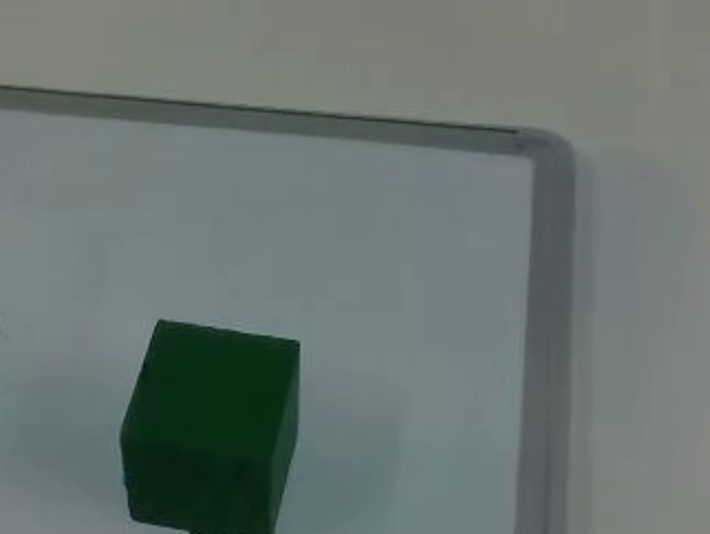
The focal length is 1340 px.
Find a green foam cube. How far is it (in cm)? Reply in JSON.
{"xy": [210, 431], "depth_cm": 40.5}
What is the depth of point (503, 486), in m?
0.45
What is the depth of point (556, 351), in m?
0.49
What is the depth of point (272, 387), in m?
0.41
